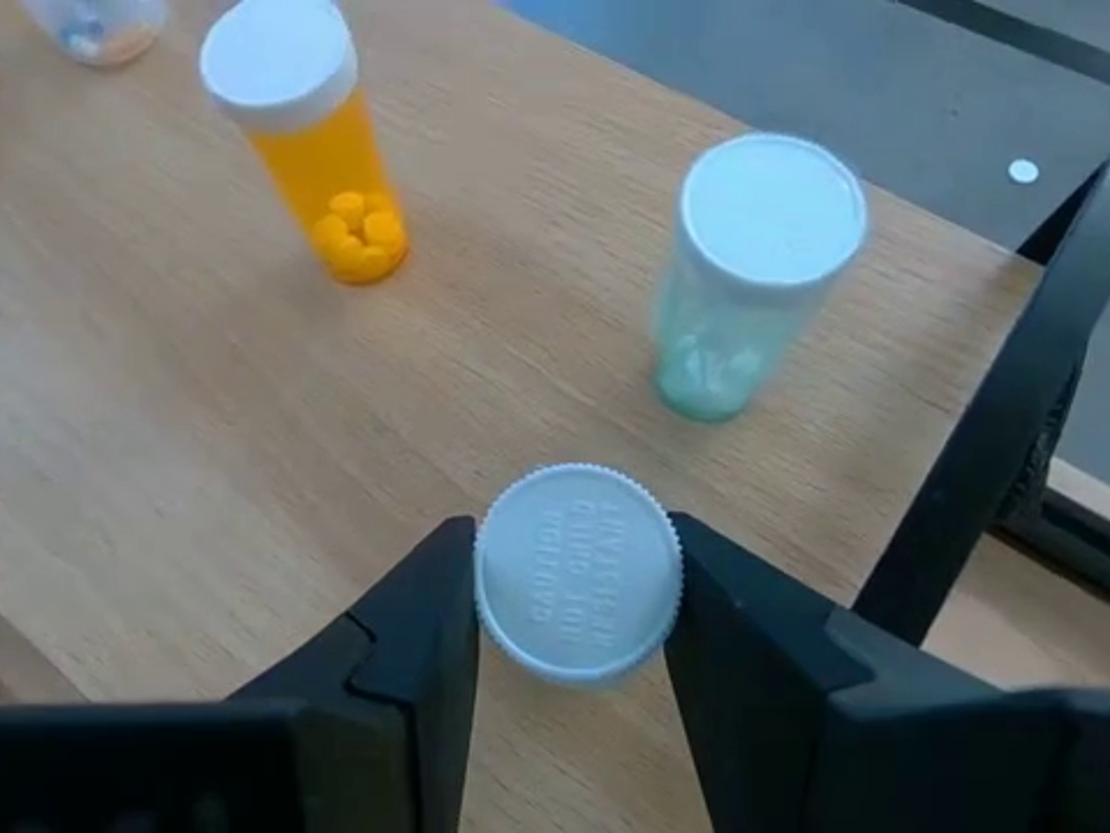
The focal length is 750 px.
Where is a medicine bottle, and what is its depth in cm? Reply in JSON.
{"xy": [579, 607], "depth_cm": 9.0}
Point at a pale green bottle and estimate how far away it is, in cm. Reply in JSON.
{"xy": [748, 288], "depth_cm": 10.5}
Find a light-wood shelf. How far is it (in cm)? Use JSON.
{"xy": [28, 440], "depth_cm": 17.4}
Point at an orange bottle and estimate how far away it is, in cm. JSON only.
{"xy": [308, 144], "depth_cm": 13.4}
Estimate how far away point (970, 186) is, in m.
1.326
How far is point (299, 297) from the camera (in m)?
0.181
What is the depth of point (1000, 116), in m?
1.371
